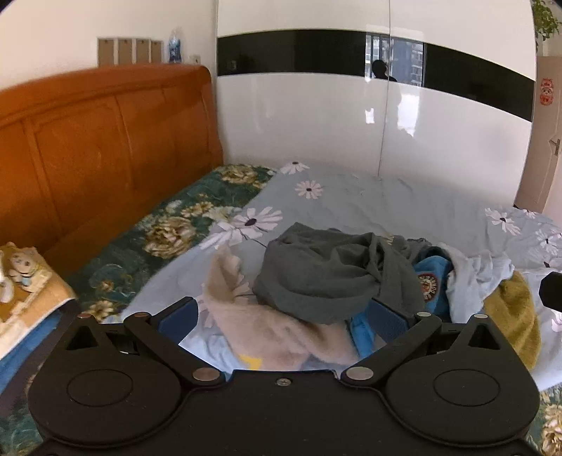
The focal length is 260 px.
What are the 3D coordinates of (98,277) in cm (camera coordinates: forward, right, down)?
(62.9, -56.0, 13.1)

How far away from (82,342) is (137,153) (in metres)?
0.993

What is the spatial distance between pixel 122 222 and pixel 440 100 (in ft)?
5.575

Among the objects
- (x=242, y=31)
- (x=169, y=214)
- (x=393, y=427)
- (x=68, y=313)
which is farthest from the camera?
(x=242, y=31)

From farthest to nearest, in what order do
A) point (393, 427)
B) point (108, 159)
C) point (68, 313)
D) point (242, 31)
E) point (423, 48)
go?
point (242, 31), point (423, 48), point (108, 159), point (68, 313), point (393, 427)

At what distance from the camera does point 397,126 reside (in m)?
1.334

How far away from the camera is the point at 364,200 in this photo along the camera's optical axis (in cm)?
102.9

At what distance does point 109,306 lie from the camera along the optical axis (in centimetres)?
54.8

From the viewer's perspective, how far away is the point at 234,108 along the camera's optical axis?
1.557 meters

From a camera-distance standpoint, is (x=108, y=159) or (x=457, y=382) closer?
(x=457, y=382)

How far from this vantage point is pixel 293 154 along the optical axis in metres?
1.602

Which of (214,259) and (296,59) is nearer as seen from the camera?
(214,259)

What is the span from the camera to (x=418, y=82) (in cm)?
117.1

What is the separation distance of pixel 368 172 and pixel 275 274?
128.5 centimetres

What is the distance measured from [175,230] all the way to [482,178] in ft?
5.624

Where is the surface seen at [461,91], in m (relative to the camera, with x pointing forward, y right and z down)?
(1.101, 1.012, -0.829)

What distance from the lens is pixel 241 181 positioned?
1247 mm

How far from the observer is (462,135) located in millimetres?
1222

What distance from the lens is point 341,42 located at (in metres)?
1.176

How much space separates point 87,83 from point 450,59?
1.741 meters

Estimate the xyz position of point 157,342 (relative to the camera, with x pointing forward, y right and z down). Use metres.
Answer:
(0.070, -0.041, 0.034)

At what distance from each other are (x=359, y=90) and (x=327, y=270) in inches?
51.01

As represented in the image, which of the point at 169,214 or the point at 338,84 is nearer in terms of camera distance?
the point at 169,214
